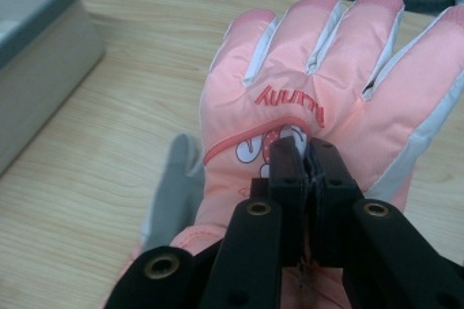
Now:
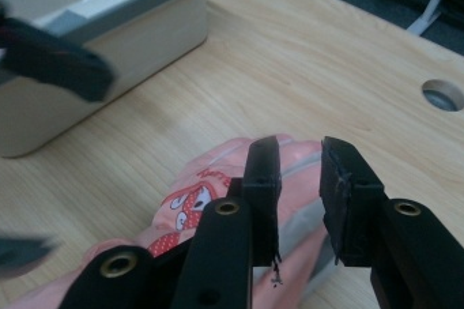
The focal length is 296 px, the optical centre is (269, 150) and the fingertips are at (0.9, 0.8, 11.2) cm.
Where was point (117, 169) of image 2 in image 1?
[63, 199]
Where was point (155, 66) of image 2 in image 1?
[63, 93]
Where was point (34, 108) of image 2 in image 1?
out of view
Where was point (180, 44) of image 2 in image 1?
[79, 64]
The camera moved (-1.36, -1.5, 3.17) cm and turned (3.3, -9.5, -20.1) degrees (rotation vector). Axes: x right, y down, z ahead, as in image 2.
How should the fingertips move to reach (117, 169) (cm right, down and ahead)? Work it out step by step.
In image 1: (63, 199)
Lens distortion: small
Corrected for the turn = (63, 199) rotated by (-3.3, 9.5, 20.1) degrees = (121, 151)
Parallax in y = 151 - 169 = -18 px
Pixels from centre = 151 - 150 = 1 px
Depth = (focal length * move down - pixels from centre * move ahead) / parallax = (296 * (-1.5) - 1 * 3.17) / (-18) = (-444 - 3.17) / (-18) = -447.17 / (-18) = 24.8 cm
Right of the camera = (x - centre x) * depth / focal length = (117 - 269) * 24.8 / 296 = -12.7 cm
Down from the camera = (y - centre y) * depth / focal length = (169 - 150) * 24.8 / 296 = 1.6 cm
Offset = (right, down, depth) - fingertips = (-12.7, 1.6, 24.8) - (0.9, 0.8, 11.2) = (-13.6, 0.8, 13.6) cm
Would closing now pinch that exact spot? no
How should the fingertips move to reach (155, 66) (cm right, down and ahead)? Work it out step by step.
In image 1: (63, 93)
Lens distortion: small
Corrected for the turn = (63, 93) rotated by (-3.3, 9.5, 20.1) degrees = (155, 62)
Parallax in y = 62 - 66 = -4 px, too small to triangulate
Depth ≈ 30.9 cm
Right of the camera = (x - centre x) * depth / focal length = (155 - 269) * 30.9 / 296 = -11.9 cm
Down from the camera = (y - centre y) * depth / focal length = (66 - 150) * 30.9 / 296 = -8.8 cm
Offset = (right, down, depth) - fingertips = (-11.9, -8.8, 30.9) - (0.9, 0.8, 11.2) = (-12.8, -9.6, 19.7) cm
Would closing now pinch that exact spot? no
